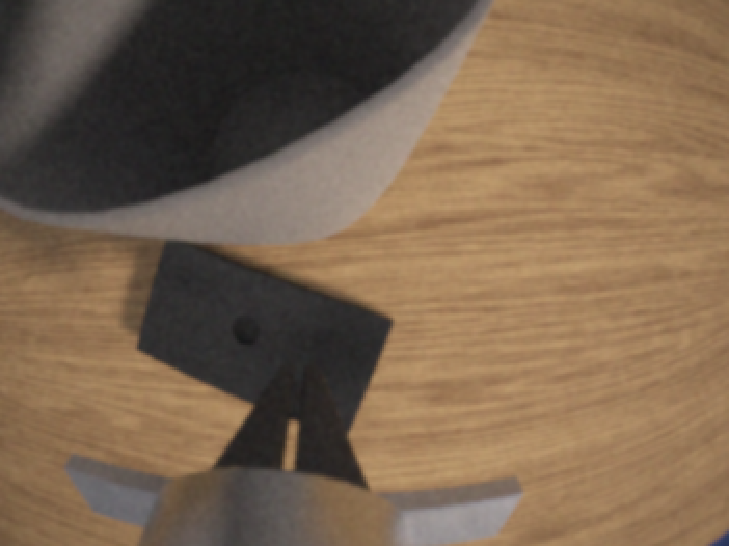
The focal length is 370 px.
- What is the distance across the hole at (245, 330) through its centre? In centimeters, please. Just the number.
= 1.4
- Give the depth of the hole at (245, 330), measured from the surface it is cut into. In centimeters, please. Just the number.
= 0.7
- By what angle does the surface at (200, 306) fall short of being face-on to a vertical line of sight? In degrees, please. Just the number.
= 0
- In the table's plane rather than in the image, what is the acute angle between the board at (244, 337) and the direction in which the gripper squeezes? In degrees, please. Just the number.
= 19
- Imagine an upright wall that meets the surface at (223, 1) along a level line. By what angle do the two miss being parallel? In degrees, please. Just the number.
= 2
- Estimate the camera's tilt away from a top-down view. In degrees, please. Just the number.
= 2
